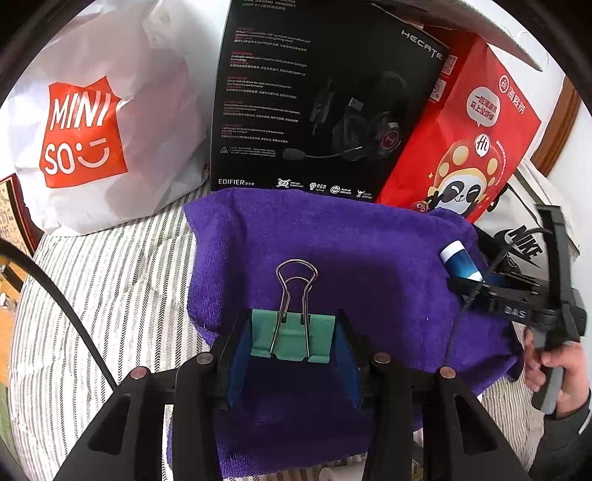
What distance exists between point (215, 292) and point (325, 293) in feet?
0.303

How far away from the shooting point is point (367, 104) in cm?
17.2

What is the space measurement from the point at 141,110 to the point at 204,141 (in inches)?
4.07

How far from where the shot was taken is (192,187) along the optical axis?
22.1 centimetres

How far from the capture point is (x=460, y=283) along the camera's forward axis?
8.18 inches

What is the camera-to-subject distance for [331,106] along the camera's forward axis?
0.174 meters

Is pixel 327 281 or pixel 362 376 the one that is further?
pixel 327 281

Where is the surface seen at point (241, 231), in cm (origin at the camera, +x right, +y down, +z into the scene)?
(-4.2, -2.2, 18.4)

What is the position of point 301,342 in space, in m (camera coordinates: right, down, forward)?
(0.005, 0.043, 0.109)

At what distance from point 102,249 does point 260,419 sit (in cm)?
20.3

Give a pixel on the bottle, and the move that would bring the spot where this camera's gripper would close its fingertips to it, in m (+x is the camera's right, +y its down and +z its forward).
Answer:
(461,263), offset (0.203, -0.027, 0.087)

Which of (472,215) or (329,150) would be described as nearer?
(329,150)

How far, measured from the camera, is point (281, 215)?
0.203 meters

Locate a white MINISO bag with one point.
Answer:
(85,137)

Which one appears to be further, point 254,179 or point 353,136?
point 254,179

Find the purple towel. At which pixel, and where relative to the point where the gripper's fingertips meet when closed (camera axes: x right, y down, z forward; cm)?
[352,252], offset (6.0, -4.0, 8.9)

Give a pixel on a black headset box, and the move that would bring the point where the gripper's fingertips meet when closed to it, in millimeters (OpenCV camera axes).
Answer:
(318, 100), offset (24, -175, 37)

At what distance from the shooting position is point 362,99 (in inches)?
6.61

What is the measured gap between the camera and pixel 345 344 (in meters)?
0.090

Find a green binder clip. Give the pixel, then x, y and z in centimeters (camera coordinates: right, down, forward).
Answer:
[291,339], at (-0.1, 4.1, 10.9)

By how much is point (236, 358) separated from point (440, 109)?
0.893 ft

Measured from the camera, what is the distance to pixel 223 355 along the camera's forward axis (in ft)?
0.261
